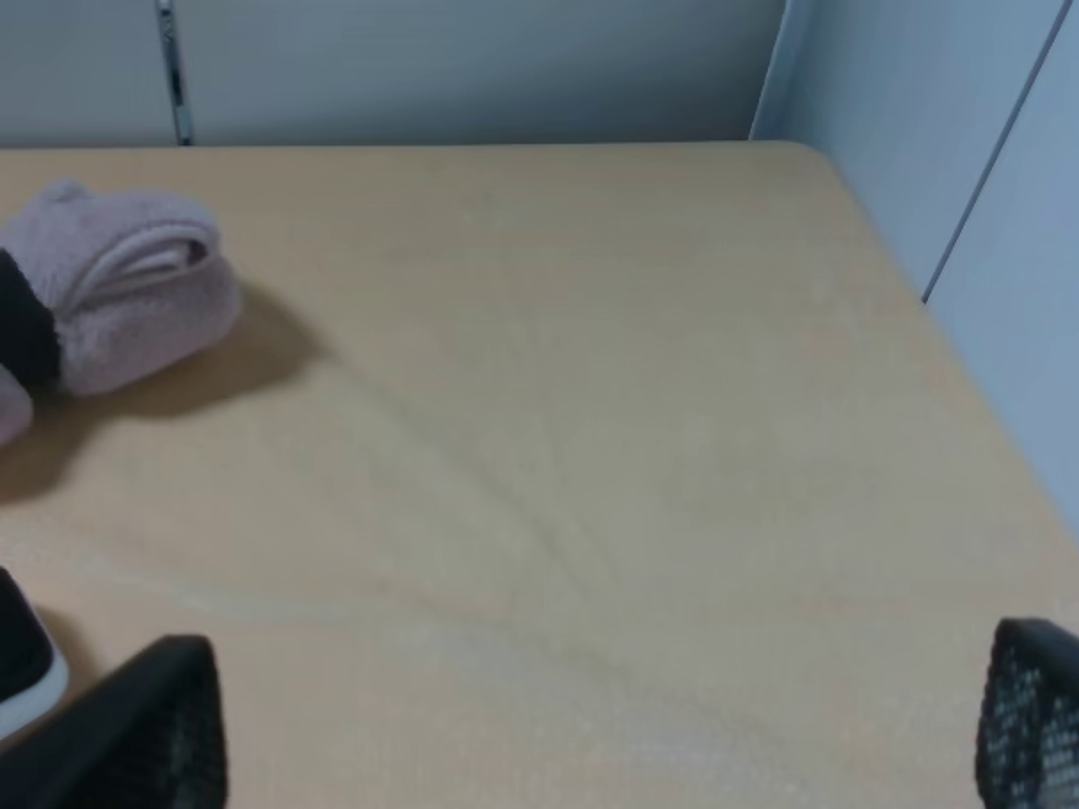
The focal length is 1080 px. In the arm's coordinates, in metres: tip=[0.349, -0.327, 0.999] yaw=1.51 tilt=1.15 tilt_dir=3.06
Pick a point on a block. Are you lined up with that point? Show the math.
Block: at (20, 664)
Spot straight below the gripper: below the image
Gap right in the image ≈ -0.173 m
Gap up in the image ≈ 0.142 m
Image right, in the arm's axes = (cos(yaw), sin(yaw)) = (cos(1.51), sin(1.51)) = (0.061, 0.998)
Image up, in the arm's axes = (-sin(yaw), cos(yaw)) = (-0.998, 0.061)
Move = gap right × image right + gap up × image up = -0.173 × (0.061, 0.998) + 0.142 × (-0.998, 0.061) = (-0.152, -0.164) m
New position = tip + move = (0.349, -0.327) + (-0.152, -0.164) = (0.197, -0.491) m
Distance to move = √((-0.152)² + (-0.164)²) = 0.224 m
Lined up (within 0.02 m)? 0.224 ≥ 0.02, so no
